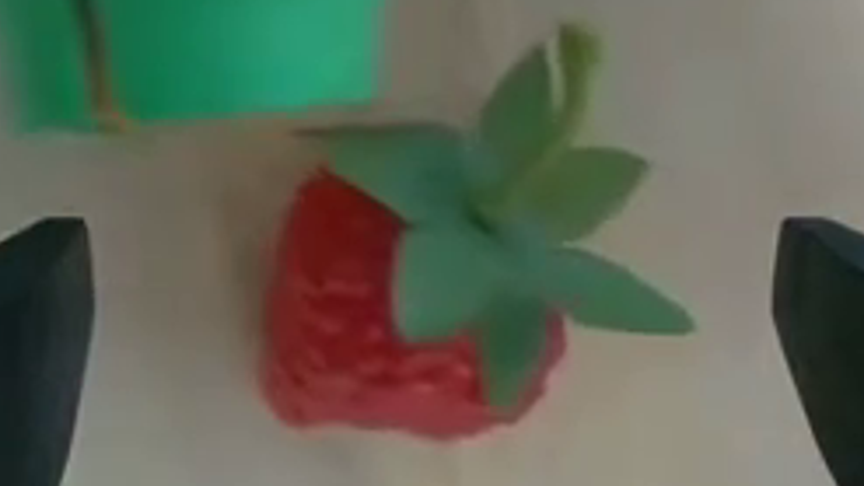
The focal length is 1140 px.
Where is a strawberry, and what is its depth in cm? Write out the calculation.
Position in the image: (428, 284)
Opposite edges: (390, 128), (516, 416)
Span in pixels = sqrt((516 - 390)^2 + (416 - 128)^2) = 314 px
Real span ≈ 3.2 cm
Depth = focal length * real span / span in pixels = 1140 * 3.2 / 314 = 11.6 cm
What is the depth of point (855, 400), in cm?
9.4
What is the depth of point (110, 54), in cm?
9.8
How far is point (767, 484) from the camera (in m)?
0.141
